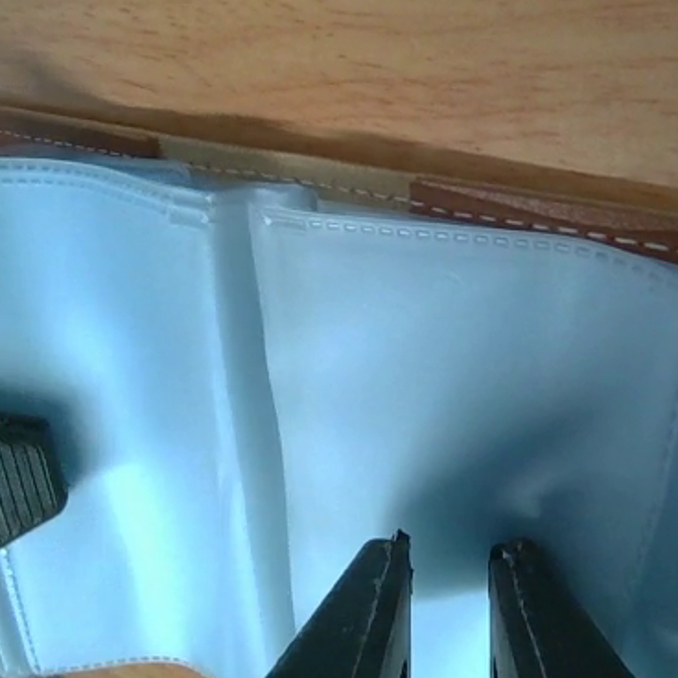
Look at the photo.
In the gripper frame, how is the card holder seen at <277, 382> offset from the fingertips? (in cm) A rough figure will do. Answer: The fingertips will meet the card holder seen at <277, 382> after a gripper-frame move of 2 centimetres left, 2 centimetres up and 1 centimetre forward.
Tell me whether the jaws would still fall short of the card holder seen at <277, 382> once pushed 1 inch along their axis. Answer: no
